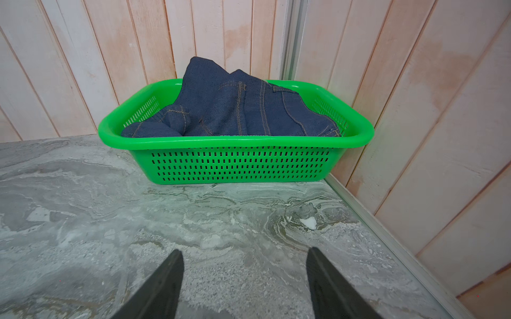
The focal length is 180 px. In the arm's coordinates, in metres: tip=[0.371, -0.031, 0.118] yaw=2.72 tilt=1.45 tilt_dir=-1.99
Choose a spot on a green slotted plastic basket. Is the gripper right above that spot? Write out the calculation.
Green slotted plastic basket: at (235, 165)
Where the gripper would land: below the picture
Gap right in the picture ≈ -0.010 m
Gap up in the picture ≈ 0.151 m
Picture right, in the arm's axes = (cos(yaw), sin(yaw)) = (cos(2.72), sin(2.72)) = (-0.912, 0.409)
Picture up, in the arm's axes = (-sin(yaw), cos(yaw)) = (-0.409, -0.912)
Move = gap right × picture right + gap up × picture up = -0.010 × (-0.912, 0.409) + 0.151 × (-0.409, -0.912) = (-0.053, -0.142) m
Target = tip + move = (0.371, -0.031) + (-0.053, -0.142) = (0.318, -0.173) m
Distance to move = √((-0.053)² + (-0.142)²) = 0.152 m
Lined up (within 0.02 m)? 0.152 ≥ 0.02, so no
